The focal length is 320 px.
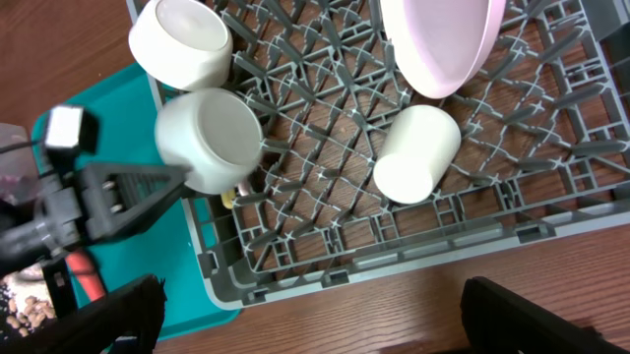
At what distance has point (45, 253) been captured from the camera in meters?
0.273

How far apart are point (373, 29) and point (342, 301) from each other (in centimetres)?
35.1

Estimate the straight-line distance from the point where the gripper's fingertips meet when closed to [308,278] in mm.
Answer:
270

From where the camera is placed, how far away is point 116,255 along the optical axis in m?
0.518

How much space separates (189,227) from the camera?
365mm

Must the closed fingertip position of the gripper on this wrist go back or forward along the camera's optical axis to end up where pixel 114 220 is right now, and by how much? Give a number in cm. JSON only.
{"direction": "forward", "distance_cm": 17.3}

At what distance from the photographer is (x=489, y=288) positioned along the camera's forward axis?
0.270ft

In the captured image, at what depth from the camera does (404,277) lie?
1.323 ft

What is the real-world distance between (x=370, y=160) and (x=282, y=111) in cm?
13.6

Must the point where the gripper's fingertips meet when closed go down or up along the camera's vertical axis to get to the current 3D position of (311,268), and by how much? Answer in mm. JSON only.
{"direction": "down", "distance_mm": 86}

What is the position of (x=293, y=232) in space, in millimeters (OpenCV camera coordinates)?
(-20, 63, 354)

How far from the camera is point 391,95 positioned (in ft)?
1.290

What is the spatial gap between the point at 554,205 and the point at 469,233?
105 millimetres

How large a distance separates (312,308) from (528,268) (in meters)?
0.270

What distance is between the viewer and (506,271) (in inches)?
14.70

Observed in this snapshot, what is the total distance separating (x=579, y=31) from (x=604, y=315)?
0.304 m

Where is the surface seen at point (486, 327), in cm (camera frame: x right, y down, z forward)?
(4.6, 4.0, 8.3)

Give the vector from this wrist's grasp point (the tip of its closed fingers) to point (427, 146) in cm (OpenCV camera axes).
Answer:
(10.6, -6.2, 19.7)

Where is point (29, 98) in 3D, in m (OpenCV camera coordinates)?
(-0.508, -0.137, 0.567)

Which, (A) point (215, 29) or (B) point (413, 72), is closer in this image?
(B) point (413, 72)

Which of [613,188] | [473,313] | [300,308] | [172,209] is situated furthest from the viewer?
[172,209]

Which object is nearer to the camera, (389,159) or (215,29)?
(389,159)

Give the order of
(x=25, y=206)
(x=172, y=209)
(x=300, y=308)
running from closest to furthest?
(x=25, y=206), (x=300, y=308), (x=172, y=209)

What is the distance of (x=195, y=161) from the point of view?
33.6 centimetres

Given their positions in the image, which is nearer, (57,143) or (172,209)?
(57,143)

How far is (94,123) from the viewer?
1.035 ft

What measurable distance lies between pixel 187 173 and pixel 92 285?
0.353m
